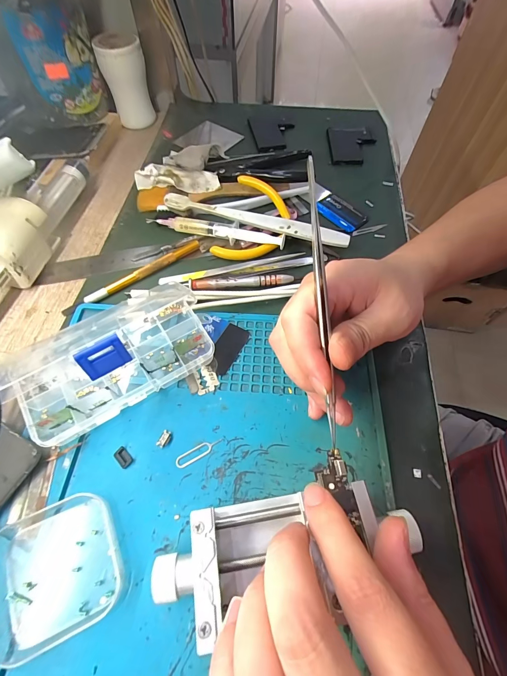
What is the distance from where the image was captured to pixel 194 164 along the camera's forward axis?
0.338m

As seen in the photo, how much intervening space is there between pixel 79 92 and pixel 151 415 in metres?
0.388

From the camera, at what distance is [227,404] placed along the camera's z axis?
8.74 inches

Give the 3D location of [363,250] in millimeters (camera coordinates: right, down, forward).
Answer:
(112, -90, 309)

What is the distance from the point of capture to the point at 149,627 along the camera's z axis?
162 mm

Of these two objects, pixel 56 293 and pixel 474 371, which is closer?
pixel 56 293

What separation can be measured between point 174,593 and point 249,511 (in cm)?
5.2

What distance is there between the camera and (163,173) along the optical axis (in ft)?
1.101

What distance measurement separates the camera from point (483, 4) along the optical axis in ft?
2.268

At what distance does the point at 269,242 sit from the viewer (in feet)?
0.945

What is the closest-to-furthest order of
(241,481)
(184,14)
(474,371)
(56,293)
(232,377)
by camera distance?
1. (241,481)
2. (232,377)
3. (56,293)
4. (184,14)
5. (474,371)

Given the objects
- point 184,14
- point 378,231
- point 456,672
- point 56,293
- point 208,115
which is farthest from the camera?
point 184,14

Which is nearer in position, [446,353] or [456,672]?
[456,672]

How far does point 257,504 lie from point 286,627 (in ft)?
0.280

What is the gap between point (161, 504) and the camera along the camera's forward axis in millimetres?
190

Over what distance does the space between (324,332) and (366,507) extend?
96mm

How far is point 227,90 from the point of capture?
3.093 feet

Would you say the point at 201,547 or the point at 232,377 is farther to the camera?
the point at 232,377

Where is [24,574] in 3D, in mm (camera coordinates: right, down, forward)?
(-128, 132, 169)

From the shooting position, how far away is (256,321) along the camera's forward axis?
0.842 feet

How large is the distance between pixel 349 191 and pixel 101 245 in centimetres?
27.1

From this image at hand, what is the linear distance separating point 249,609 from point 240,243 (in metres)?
0.268

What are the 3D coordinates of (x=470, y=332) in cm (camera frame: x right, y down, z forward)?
(79.5, -2.1, 110.9)
